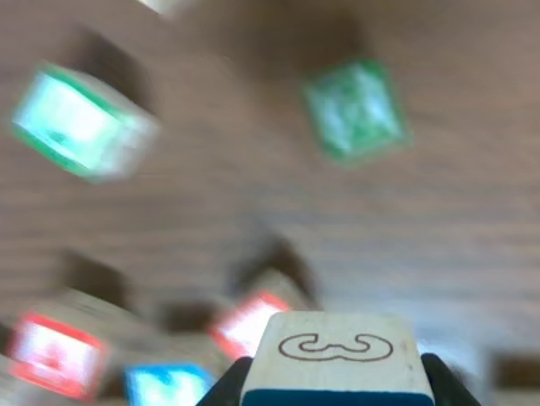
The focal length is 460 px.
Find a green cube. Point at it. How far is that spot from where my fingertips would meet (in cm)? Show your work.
Where the fingertips would meet: pixel (322, 382), depth ≈ 9.5 cm
Green cube: pixel (357, 118), depth ≈ 16.5 cm
Forward = object depth − fingertip depth = 16.5 − 9.5 = 7.0 cm
Right of the fingertips ≈ 1.2 cm
Down from the fingertips ≈ -7.1 cm
Total distance = √(forward² + right² + down²) = √(7.0² + 1.2² + (-7.1)²) = 10.0 cm
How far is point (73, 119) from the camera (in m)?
0.165
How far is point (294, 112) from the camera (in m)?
0.194
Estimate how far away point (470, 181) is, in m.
0.198
